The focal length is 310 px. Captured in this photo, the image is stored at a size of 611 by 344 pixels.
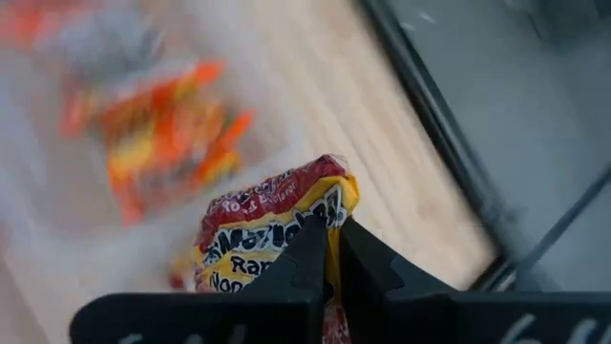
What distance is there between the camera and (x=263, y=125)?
0.399m

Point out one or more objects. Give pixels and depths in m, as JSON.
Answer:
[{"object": "red packet", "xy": [272, 243], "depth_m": 0.111}]

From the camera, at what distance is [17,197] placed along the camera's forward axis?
29.5 centimetres

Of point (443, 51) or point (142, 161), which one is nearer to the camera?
point (142, 161)

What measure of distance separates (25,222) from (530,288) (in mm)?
657

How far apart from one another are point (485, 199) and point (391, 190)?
168 millimetres

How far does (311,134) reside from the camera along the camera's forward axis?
0.420 metres

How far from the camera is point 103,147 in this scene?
329 mm

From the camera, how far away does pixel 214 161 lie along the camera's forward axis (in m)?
0.368

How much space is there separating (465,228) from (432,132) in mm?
159

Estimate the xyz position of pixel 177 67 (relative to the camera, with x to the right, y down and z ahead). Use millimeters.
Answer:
(-154, -130, 376)

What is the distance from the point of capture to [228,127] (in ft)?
1.256

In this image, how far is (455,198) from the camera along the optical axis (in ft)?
1.593

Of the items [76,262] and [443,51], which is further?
[443,51]

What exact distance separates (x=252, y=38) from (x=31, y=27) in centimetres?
24.3

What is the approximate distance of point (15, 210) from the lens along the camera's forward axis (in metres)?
0.292

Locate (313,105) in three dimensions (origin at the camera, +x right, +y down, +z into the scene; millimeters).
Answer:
(15, -95, 431)

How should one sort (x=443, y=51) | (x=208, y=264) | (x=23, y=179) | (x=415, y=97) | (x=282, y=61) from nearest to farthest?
(x=208, y=264), (x=23, y=179), (x=282, y=61), (x=415, y=97), (x=443, y=51)
